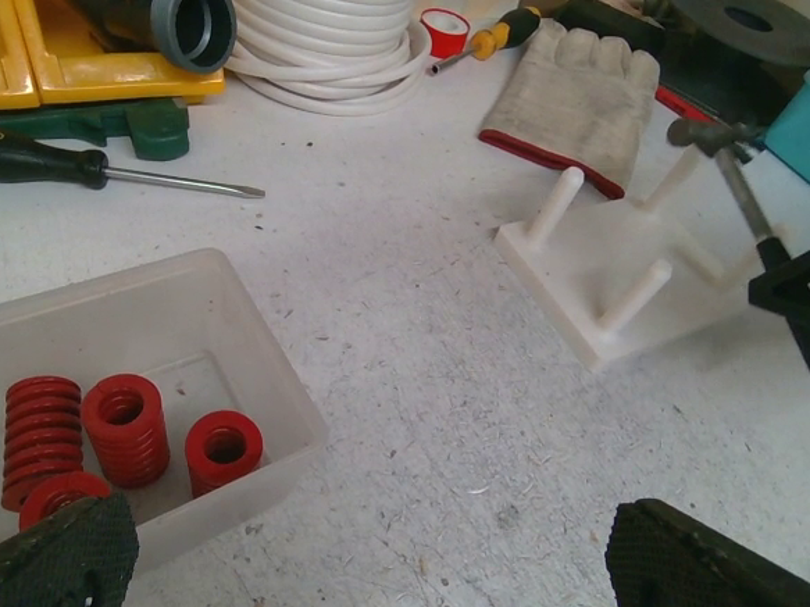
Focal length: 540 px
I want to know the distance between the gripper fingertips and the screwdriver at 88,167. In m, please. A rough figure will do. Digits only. 0.32
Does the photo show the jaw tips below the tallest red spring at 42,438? yes
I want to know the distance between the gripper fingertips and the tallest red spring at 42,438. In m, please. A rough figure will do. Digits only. 0.18
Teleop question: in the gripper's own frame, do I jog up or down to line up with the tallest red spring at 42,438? down
